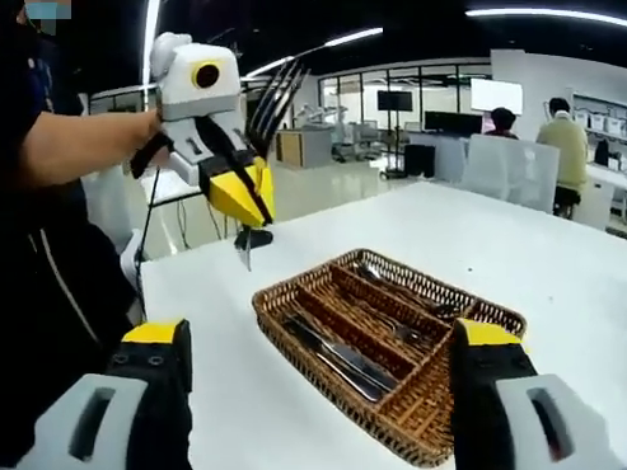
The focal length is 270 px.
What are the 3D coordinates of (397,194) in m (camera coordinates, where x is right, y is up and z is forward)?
(0.329, 0.154, 1.012)

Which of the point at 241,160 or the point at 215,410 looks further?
the point at 215,410

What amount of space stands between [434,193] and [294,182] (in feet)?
12.447

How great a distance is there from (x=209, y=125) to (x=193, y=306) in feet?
1.153

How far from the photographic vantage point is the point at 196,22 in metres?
0.615

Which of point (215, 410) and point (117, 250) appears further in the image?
point (117, 250)

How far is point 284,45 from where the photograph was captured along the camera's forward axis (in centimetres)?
456.8

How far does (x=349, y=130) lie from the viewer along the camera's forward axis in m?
5.753

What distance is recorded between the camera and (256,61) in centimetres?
547.5

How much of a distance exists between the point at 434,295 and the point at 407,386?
0.677ft

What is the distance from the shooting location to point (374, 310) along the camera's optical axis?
0.426 metres

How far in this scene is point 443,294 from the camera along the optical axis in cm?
40.6

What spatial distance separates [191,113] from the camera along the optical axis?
8.11 inches

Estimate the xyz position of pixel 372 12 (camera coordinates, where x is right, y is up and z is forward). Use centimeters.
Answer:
(95.7, 357.9, 316.7)

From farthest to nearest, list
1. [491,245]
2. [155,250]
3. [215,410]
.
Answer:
[155,250] > [491,245] > [215,410]

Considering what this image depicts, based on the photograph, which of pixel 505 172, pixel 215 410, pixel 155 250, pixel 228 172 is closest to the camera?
pixel 228 172

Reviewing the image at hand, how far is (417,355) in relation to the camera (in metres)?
0.327

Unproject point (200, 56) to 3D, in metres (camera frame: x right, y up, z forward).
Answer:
(-0.096, 0.147, 0.174)

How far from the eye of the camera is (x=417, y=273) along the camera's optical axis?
44.1cm

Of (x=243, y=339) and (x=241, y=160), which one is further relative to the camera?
(x=243, y=339)

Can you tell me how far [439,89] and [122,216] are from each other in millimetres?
6164

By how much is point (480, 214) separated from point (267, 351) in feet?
2.585

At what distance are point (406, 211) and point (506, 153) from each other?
0.567m
